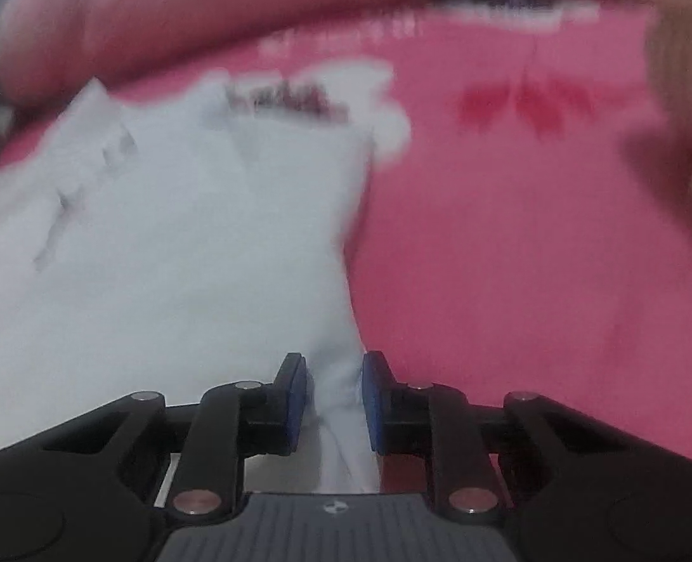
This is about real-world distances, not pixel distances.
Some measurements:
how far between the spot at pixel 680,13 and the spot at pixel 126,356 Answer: 0.285 metres.
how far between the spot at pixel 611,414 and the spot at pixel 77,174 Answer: 0.377 metres.
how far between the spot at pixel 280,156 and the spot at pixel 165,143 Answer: 0.119 metres.
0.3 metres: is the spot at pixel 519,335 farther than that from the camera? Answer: No.
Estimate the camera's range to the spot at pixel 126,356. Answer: 0.156 metres.
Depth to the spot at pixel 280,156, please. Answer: 0.267 metres.
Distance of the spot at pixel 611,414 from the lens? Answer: 0.132 metres.
